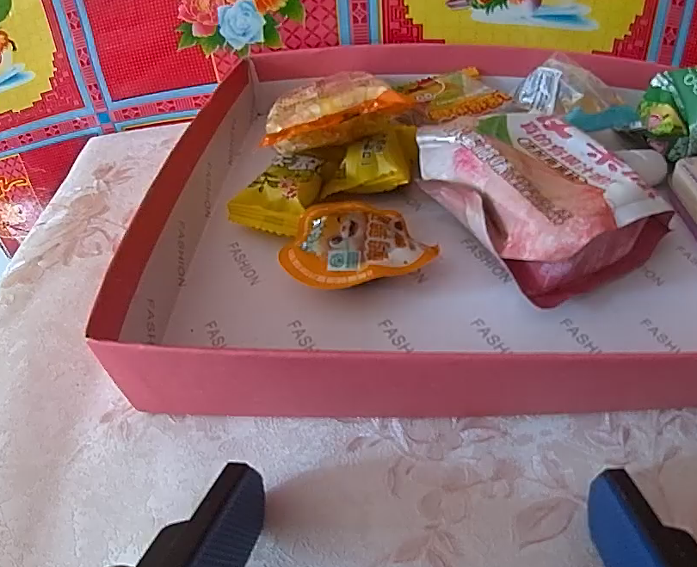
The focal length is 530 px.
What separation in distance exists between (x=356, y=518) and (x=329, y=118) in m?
0.11

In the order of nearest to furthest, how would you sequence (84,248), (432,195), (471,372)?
(471,372) < (432,195) < (84,248)

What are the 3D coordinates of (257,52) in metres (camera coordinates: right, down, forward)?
(-0.047, -0.113, 0.237)

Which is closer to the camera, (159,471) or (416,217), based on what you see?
(159,471)

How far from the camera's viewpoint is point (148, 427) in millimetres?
136

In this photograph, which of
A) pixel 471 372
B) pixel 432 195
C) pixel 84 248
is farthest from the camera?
pixel 84 248

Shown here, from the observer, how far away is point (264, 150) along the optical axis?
22.2 centimetres

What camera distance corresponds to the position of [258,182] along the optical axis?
0.572ft

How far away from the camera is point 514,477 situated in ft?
0.38

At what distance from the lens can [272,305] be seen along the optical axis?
161mm

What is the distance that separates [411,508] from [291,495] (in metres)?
0.03

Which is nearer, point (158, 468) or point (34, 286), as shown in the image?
point (158, 468)

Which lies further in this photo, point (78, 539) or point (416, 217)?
point (416, 217)

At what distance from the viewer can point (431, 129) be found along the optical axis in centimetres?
16.4

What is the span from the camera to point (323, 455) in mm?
126

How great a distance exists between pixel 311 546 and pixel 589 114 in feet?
0.58

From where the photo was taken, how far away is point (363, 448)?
0.13 metres

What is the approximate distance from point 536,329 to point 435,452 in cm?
4.9

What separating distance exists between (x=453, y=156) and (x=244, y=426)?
10.0 cm

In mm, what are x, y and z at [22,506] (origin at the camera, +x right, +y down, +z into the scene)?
(-96, 60, 120)

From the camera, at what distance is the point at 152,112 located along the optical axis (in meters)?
0.26

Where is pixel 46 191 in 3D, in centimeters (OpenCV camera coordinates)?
(-19.9, -6.4, 30.2)

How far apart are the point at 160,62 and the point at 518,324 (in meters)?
0.22
